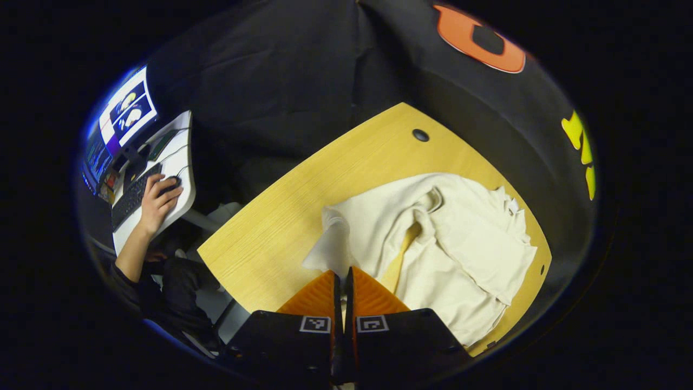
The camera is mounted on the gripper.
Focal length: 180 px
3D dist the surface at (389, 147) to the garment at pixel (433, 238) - 0.245 m
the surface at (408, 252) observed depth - 0.266 m
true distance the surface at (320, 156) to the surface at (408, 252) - 0.271 m
